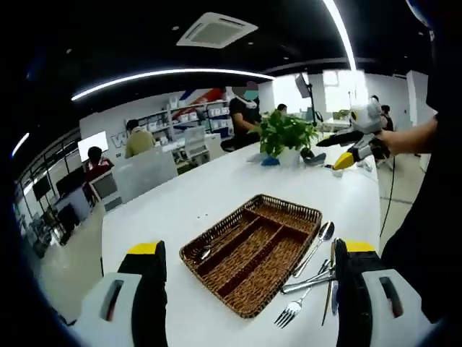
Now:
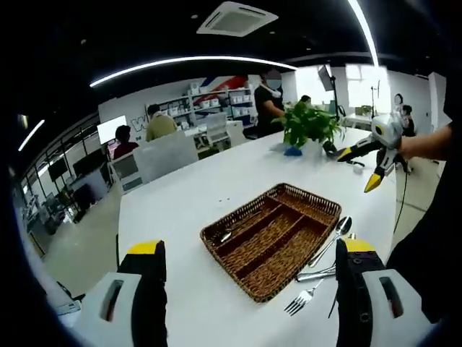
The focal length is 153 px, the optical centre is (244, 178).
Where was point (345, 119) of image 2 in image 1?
[323, 125]
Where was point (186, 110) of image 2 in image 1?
[165, 124]
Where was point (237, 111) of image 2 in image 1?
[216, 124]
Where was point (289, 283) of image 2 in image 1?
[274, 296]
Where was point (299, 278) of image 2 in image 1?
[284, 290]
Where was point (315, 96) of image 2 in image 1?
[292, 104]
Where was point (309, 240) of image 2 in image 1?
[291, 250]
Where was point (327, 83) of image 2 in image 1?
[304, 90]
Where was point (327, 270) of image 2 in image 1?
[313, 278]
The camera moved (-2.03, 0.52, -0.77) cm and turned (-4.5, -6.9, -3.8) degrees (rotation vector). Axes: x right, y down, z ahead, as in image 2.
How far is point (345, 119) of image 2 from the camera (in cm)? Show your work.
Same point in image 1: (323, 125)
Lens distortion: too large to triangulate
Estimated depth: about 244.0 cm
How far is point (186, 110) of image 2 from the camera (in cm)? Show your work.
Same point in image 1: (165, 124)
Lens distortion: too large to triangulate
Estimated depth: about 407.1 cm
